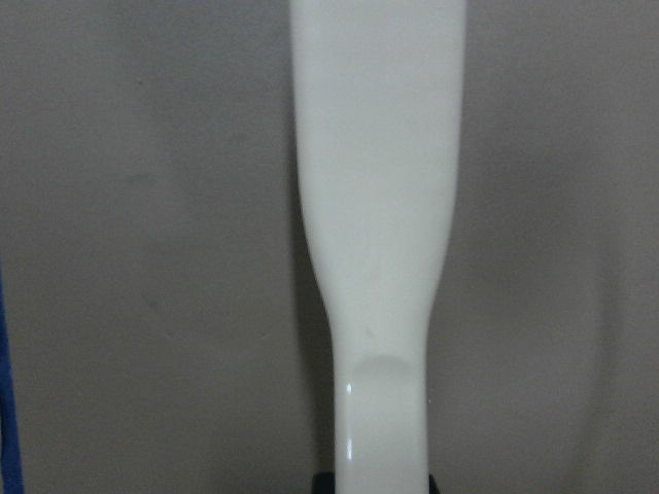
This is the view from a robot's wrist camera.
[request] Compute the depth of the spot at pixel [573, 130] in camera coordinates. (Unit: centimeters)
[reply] 21.3 cm
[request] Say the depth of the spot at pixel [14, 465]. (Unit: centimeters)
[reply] 22.9 cm
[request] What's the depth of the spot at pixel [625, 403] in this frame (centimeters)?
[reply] 22.8 cm
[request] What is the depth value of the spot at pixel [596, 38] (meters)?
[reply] 0.208 m
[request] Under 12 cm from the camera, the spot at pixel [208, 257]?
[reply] No
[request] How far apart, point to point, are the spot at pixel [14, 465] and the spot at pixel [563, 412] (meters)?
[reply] 0.266 m
